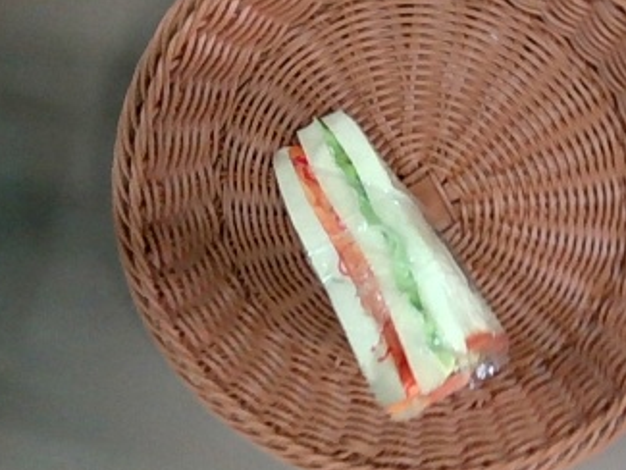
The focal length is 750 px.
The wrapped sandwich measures 5.5 cm across.
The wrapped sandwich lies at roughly 30.1 cm from the camera.
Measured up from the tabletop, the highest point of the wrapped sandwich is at 12.7 cm.
